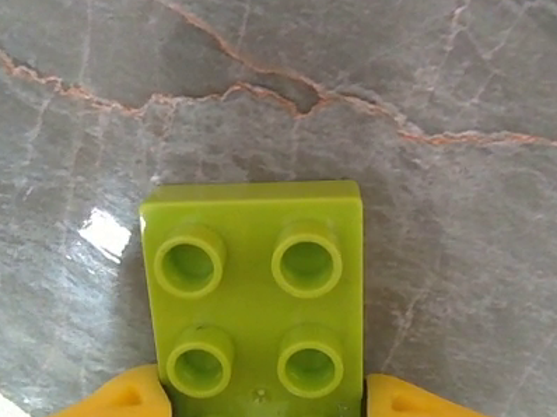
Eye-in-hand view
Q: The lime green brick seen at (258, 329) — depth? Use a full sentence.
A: The z-distance from the camera to the lime green brick seen at (258, 329) is 8.0 cm.
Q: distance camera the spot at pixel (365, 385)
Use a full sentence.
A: The scene depth at the spot at pixel (365, 385) is 8.6 cm.
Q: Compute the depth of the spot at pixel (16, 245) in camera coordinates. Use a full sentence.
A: The camera sees the spot at pixel (16, 245) at a depth of 8.9 cm.
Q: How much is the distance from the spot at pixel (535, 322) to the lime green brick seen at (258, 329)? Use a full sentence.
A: Between the spot at pixel (535, 322) and the lime green brick seen at (258, 329), the distance is 4.7 cm.
